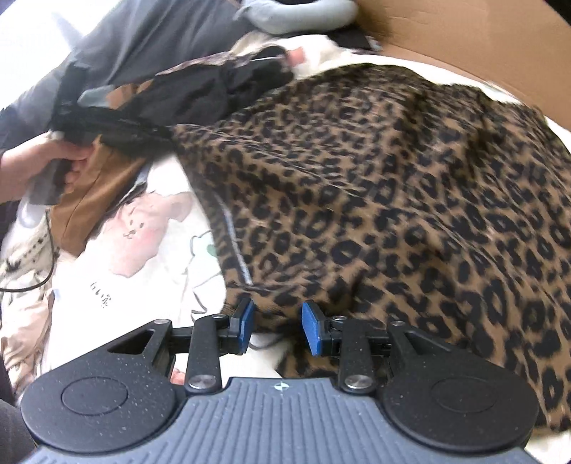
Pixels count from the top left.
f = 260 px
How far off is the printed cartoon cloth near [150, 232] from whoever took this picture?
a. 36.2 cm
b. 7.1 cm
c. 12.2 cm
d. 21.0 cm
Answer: a
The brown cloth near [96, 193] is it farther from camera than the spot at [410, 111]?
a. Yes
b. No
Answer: a
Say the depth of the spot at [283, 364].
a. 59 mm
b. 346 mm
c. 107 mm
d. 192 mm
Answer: d
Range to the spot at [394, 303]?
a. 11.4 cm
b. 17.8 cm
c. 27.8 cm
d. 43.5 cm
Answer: b
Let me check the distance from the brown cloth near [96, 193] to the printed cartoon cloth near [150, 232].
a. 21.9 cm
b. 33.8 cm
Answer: a
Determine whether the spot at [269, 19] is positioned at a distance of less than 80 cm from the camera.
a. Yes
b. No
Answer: a
